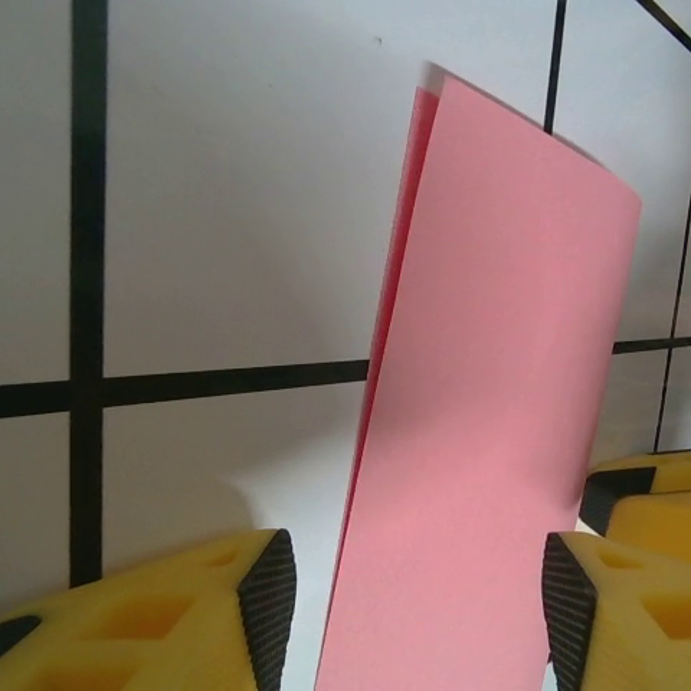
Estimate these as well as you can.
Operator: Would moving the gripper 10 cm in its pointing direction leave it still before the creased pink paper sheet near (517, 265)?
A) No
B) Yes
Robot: A
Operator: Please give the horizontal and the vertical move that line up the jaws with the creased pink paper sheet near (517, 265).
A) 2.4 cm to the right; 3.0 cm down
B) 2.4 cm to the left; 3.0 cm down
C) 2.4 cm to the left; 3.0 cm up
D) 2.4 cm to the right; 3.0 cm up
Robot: D
